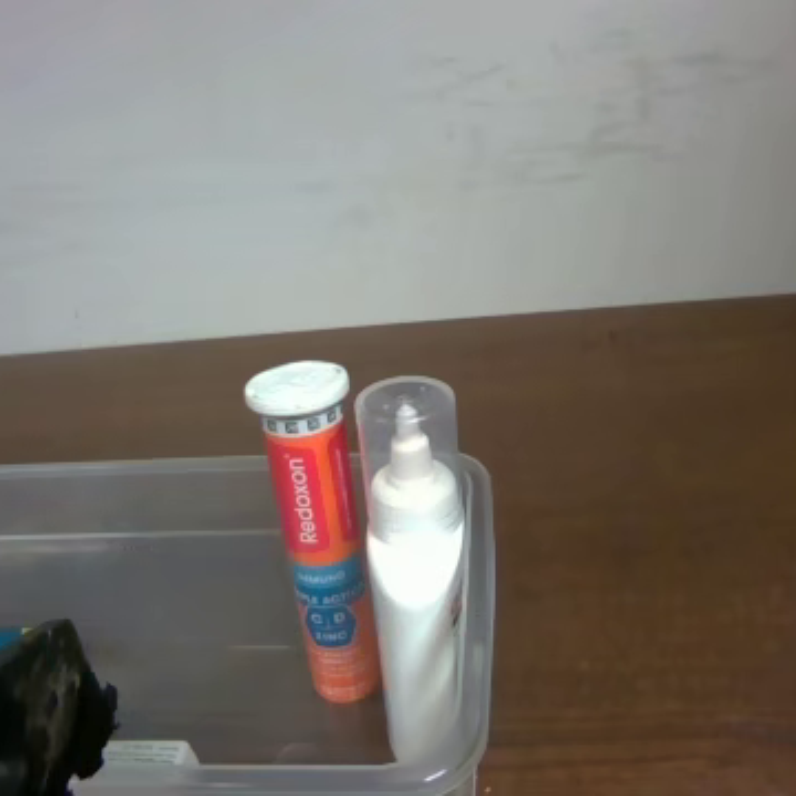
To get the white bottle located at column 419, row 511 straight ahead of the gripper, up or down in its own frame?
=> down
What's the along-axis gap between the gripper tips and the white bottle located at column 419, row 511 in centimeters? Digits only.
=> 11
